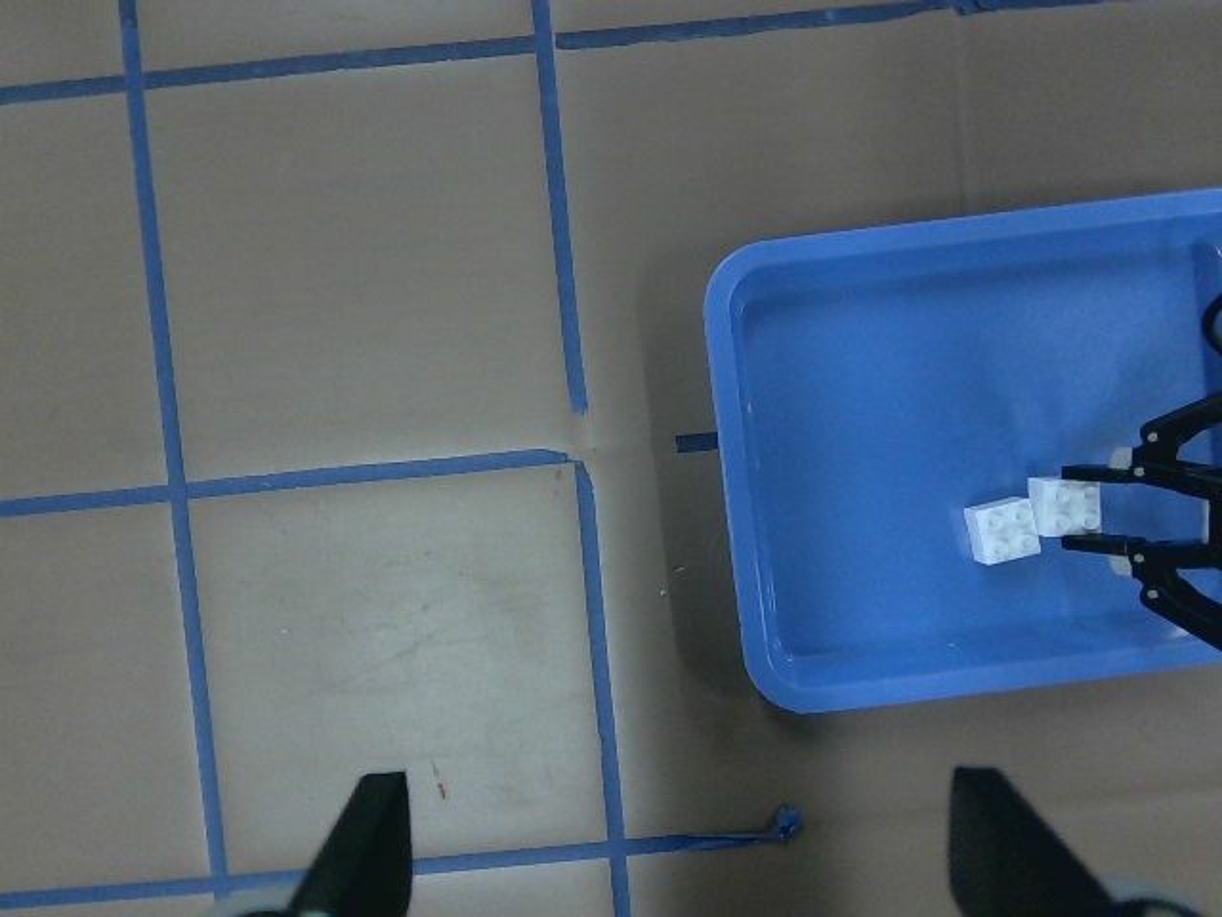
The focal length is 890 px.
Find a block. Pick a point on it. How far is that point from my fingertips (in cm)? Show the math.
Where the fingertips would meet: pixel (684, 779), depth: about 16.0 cm
Block: pixel (1003, 524), depth: about 50.7 cm
Forward = object depth - fingertip depth = 50.7 - 16.0 = 34.7 cm
Right of the fingertips: about 20.9 cm
Down from the fingertips: about -2.2 cm
Straight-line distance = sqrt(forward^2 + right^2 + down^2) = sqrt(34.7^2 + 20.9^2 + (-2.2)^2) = 40.6 cm
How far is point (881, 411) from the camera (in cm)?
52.4
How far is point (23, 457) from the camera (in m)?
0.525
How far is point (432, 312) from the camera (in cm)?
52.3
